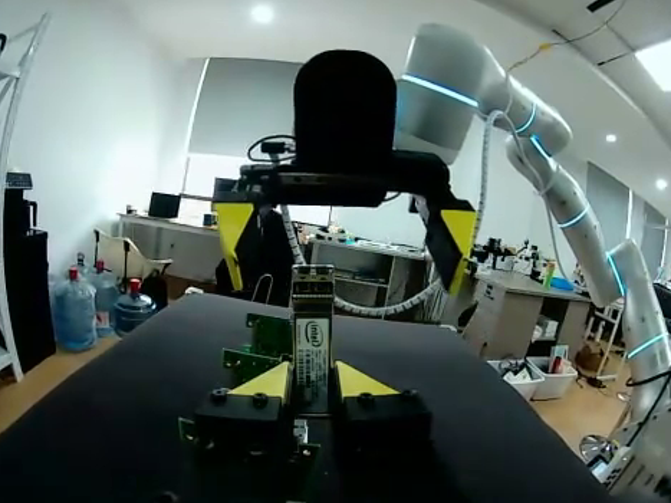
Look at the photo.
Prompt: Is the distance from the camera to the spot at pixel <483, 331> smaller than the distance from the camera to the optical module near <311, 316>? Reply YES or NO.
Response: NO

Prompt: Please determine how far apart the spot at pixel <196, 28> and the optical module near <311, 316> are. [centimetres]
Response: 312.0 cm

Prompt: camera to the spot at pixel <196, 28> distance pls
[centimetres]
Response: 202.3 cm

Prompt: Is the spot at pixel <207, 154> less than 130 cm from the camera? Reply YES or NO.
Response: NO

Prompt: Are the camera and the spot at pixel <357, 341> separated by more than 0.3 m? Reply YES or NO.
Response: YES

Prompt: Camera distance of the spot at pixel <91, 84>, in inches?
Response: 57.3 in

